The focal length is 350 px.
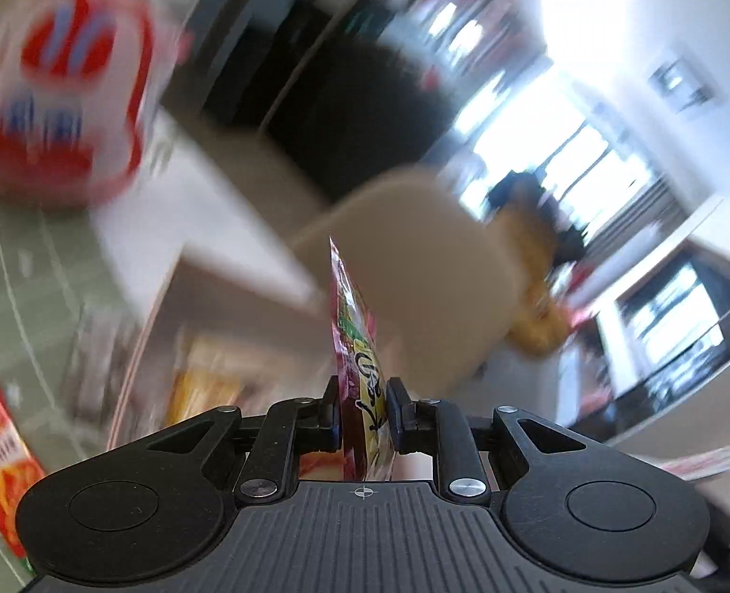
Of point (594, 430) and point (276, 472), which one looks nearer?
point (276, 472)

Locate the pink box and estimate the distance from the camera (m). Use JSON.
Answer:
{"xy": [162, 319], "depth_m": 0.195}

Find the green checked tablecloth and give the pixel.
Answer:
[34, 281]

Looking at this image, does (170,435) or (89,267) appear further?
(89,267)

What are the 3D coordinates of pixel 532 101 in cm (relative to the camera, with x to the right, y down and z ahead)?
(195.9, -227.8, 333.6)

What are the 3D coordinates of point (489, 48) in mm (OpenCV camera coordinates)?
(1286, -2557, 2831)

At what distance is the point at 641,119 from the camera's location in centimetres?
269.6

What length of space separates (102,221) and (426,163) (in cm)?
182.6

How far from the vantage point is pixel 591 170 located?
3415 mm

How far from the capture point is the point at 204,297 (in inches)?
9.89

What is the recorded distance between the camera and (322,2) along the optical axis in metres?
1.628

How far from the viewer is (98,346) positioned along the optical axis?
0.202 m

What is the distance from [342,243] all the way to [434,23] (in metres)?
2.727

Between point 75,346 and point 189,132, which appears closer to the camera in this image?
point 75,346

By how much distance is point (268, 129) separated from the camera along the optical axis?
2.180 metres

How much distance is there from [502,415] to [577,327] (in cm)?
391.9

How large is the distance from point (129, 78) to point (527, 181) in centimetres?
210.4

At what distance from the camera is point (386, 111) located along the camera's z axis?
1758 millimetres

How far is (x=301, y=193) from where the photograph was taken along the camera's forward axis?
2.079 meters
